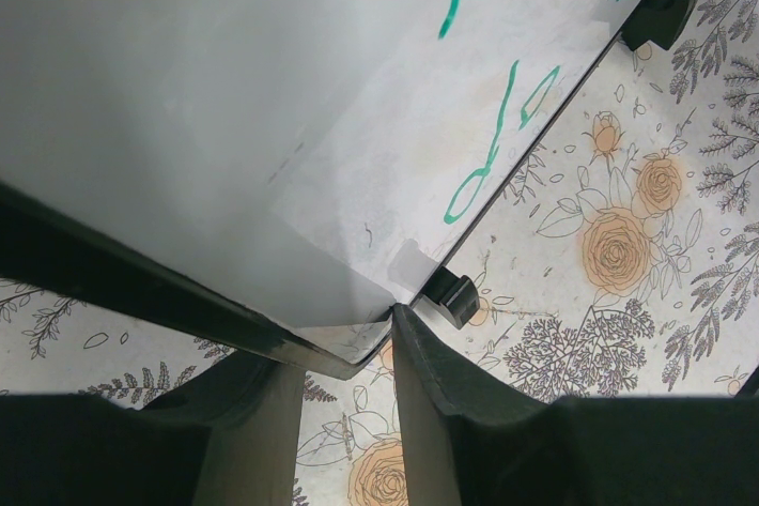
How far must the fingertips go to be at the whiteboard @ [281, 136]? No need to be exact. Say it as you would aloud.
=> Ten centimetres.
